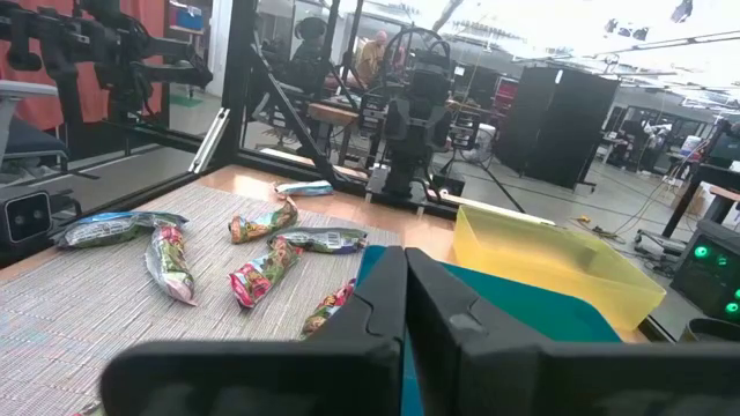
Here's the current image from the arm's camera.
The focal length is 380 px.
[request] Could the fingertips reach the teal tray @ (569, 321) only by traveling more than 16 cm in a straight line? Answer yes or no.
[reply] Yes
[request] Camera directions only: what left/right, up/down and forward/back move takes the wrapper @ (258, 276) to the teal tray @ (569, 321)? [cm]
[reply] right 33.6, down 5.3, forward 1.7
